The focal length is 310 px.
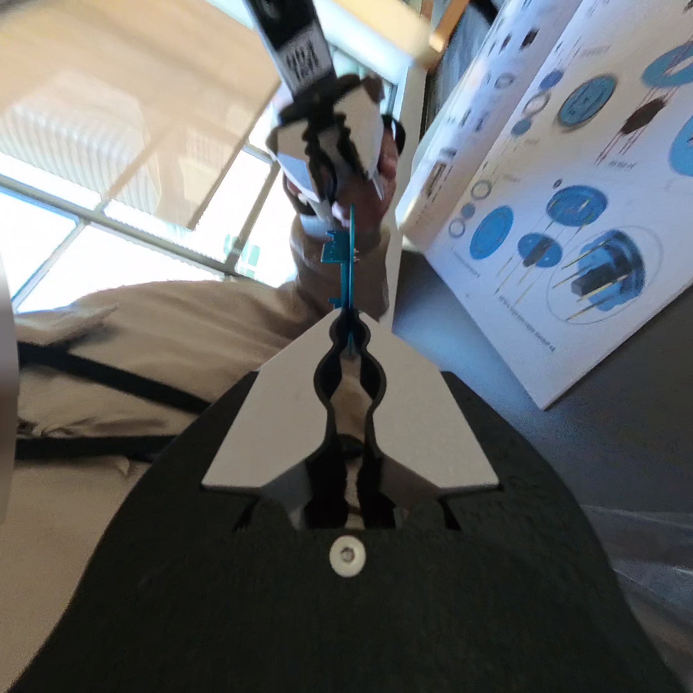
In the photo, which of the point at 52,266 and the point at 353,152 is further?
the point at 52,266

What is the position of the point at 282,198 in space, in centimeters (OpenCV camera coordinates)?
(-50.6, -118.8, 246.0)

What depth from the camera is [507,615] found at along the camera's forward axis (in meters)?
0.043

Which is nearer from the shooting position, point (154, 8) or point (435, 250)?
point (435, 250)

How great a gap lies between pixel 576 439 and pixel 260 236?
2396mm

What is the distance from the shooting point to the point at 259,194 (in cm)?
232.4

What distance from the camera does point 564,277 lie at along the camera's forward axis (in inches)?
5.93

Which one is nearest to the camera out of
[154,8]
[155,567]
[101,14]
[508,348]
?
[155,567]

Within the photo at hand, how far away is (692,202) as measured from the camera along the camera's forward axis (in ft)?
0.360

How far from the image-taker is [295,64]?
0.792 ft

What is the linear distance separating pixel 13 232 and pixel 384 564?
7.705 ft

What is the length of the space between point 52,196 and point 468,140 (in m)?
2.218

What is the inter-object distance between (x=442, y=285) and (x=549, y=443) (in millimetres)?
159

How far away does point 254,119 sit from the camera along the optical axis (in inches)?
90.56

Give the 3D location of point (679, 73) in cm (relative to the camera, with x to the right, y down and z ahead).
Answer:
(14.6, -11.9, 12.9)

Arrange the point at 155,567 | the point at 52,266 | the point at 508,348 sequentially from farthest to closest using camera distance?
the point at 52,266, the point at 508,348, the point at 155,567

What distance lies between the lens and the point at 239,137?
2.176 m

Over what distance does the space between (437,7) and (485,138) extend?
753 mm

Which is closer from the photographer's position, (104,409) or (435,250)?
(104,409)

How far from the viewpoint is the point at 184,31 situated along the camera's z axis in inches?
92.26

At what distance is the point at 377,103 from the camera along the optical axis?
7.67 inches

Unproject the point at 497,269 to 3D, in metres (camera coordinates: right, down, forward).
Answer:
(0.100, -0.051, 0.199)

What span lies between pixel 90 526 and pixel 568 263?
29.9 cm
